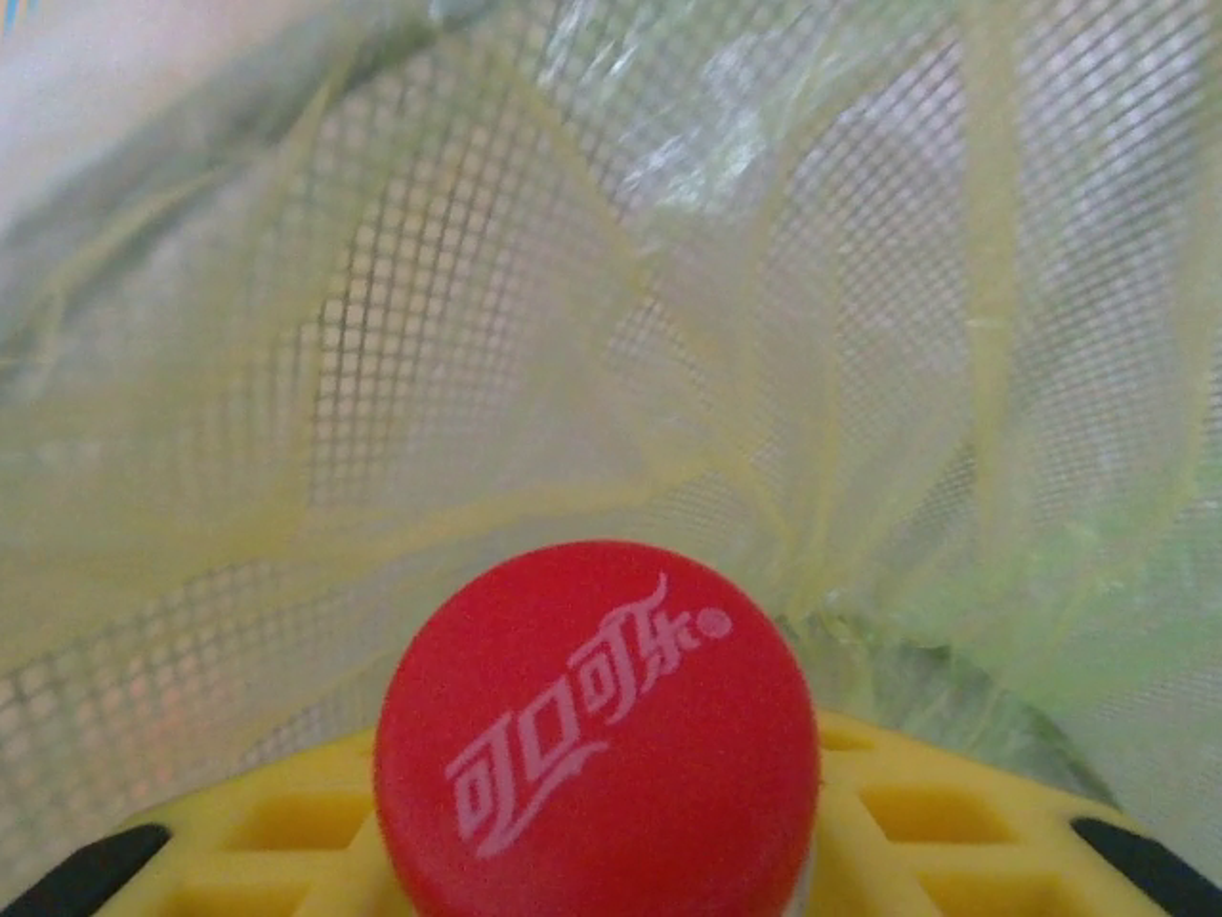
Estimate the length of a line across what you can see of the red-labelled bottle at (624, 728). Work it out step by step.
Real size ≈ 3.3 cm
Edge pixels: (379, 728), (814, 728)
Apparent size = 814 − 379 = 435 px
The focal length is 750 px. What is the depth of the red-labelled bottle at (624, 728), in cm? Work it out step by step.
Depth = focal length × real size ÷ apparent size = 750 × 3.3 ÷ 435 = 5.7 cm
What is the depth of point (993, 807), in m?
0.07
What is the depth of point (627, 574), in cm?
6.1
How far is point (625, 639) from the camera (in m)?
0.06
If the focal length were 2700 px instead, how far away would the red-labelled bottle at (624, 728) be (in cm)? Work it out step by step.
Depth = focal length × real size ÷ apparent size = 2700 × 3.3 ÷ 435 = 20.5 cm
